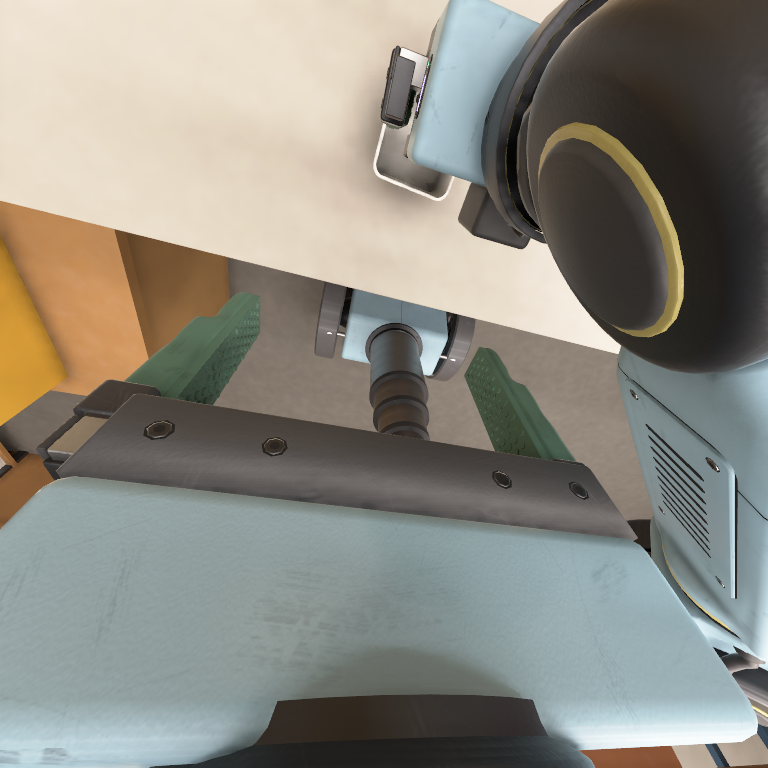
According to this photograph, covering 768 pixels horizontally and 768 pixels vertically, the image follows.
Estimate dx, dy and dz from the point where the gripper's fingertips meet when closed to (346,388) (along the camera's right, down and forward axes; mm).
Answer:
(-197, 47, 1433)

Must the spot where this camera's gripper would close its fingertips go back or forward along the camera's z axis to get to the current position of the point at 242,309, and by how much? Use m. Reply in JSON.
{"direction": "back", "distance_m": 0.030}

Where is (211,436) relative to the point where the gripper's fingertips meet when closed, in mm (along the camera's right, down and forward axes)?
(-27, 33, -95)

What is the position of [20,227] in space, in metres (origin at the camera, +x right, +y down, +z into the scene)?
(-0.711, -0.306, 0.572)

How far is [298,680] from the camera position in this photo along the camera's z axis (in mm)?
34

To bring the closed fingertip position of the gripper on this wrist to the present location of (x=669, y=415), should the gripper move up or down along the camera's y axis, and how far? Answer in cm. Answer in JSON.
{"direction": "down", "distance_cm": 3.2}

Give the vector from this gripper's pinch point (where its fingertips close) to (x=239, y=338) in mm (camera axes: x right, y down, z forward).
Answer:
(-51, 5, -35)

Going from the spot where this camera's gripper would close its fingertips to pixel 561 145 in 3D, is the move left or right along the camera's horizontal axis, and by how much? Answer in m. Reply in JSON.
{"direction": "right", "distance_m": 0.038}

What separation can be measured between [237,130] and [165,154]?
8.1 cm

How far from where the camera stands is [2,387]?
63.4cm

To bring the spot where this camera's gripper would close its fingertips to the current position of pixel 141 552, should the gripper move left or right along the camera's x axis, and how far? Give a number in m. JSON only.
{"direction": "left", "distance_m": 0.027}

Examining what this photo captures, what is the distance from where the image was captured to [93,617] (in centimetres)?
3.3

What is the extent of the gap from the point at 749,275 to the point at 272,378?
1620mm

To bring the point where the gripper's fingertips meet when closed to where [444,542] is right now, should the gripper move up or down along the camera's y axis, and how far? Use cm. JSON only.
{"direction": "down", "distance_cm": 5.1}

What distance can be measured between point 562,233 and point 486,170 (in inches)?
2.47

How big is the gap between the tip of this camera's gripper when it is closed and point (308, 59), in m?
0.298

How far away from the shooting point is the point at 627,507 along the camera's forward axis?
2.450 m

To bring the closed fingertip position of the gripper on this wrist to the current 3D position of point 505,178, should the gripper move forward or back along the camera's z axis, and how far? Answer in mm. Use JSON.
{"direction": "back", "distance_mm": 49}

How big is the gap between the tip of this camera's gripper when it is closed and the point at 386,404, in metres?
0.556

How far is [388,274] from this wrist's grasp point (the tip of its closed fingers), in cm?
26.1
